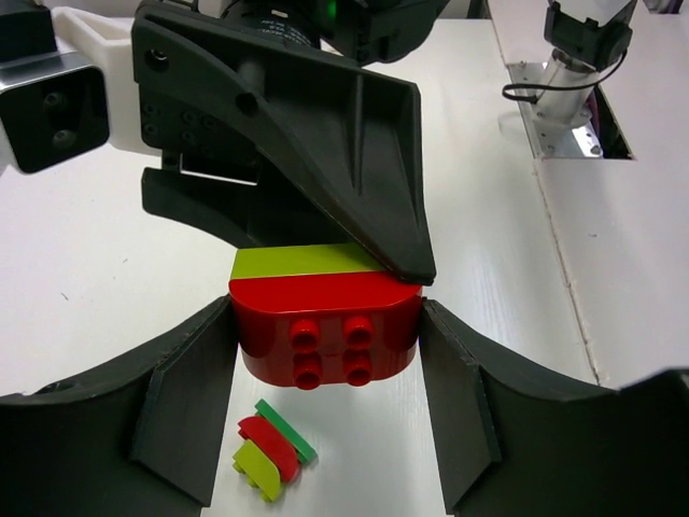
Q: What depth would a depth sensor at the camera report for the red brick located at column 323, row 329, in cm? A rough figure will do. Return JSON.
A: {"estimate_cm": 13}
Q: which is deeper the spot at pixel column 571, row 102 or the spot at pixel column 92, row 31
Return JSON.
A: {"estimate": "spot at pixel column 571, row 102"}
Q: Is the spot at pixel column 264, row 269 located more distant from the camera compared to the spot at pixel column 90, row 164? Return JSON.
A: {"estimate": false}
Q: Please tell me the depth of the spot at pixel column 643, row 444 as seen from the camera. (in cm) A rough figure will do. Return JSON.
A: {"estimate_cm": 4}
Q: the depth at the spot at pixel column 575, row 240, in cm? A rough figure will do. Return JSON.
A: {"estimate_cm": 48}
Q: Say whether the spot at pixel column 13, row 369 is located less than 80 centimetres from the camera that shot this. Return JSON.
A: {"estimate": true}
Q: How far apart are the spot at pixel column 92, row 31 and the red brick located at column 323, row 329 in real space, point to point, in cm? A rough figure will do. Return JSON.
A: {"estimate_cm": 14}
